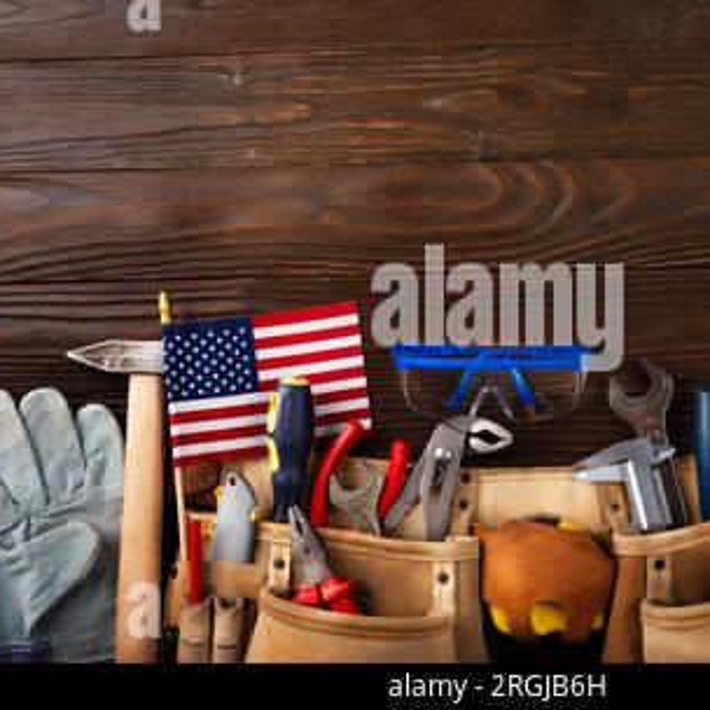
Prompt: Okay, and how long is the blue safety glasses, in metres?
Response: 0.15

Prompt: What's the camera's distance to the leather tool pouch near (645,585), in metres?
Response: 1.36

